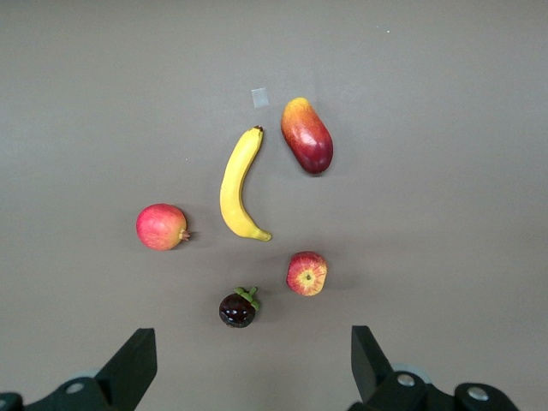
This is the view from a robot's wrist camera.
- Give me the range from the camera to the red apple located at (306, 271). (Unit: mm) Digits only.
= 523
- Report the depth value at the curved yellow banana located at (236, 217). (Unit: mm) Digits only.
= 544
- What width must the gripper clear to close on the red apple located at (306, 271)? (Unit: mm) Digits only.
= 58
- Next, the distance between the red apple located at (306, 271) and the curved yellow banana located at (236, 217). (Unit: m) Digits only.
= 0.143
